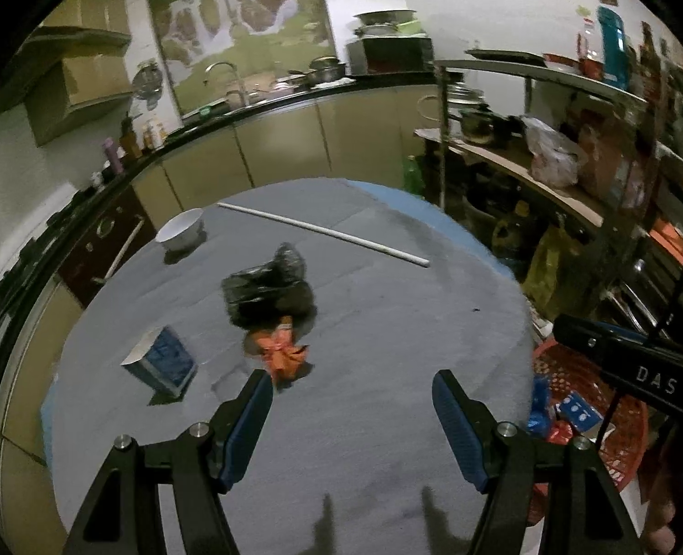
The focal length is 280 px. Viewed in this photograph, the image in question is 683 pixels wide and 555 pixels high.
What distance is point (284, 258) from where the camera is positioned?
1.073ft

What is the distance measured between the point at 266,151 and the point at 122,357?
122.2cm

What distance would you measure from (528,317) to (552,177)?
1.555 feet

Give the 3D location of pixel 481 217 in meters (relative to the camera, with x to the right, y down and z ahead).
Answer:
(0.469, -0.210, 0.851)

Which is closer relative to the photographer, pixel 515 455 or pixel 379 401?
pixel 515 455

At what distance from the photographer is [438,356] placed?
263 mm

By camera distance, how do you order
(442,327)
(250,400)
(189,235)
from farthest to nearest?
1. (189,235)
2. (442,327)
3. (250,400)

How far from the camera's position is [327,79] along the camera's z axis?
1357mm

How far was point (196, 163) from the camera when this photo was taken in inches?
48.17

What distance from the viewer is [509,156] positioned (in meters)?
0.686

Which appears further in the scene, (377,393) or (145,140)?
(145,140)

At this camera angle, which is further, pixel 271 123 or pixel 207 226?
pixel 271 123

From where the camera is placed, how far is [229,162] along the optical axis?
127.5 centimetres

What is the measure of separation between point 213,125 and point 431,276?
52.27 inches

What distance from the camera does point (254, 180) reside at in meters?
1.371

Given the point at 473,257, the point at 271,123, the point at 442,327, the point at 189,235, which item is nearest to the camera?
the point at 442,327

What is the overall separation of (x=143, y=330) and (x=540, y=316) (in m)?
0.993

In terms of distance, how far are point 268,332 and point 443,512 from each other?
0.833ft

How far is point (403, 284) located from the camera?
0.347 metres

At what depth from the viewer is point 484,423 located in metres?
0.074

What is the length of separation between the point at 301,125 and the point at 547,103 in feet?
3.664

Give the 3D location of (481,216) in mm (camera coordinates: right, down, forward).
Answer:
(467, -215, 846)

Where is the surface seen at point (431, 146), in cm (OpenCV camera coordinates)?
(47.8, -71.6, 134.2)
